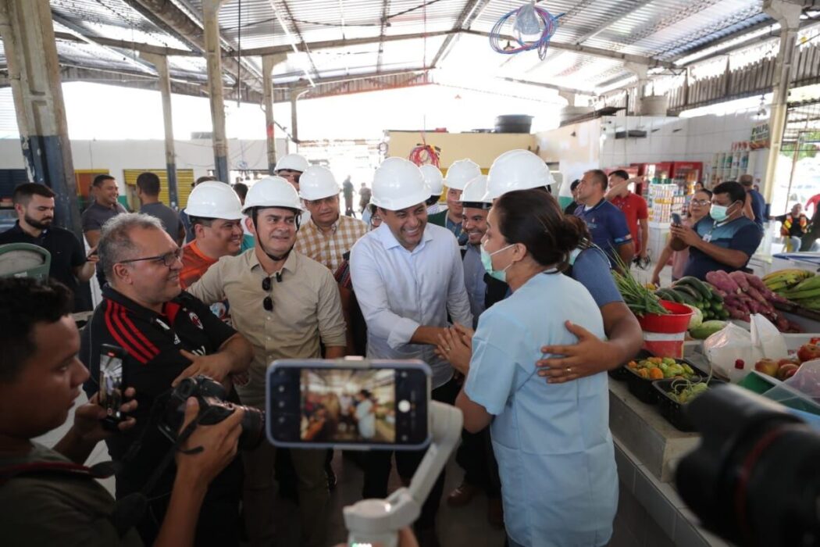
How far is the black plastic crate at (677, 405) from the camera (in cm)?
173.3
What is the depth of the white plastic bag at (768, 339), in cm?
202.7
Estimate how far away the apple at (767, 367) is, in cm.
185.5
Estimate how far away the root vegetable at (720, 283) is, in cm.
284.2
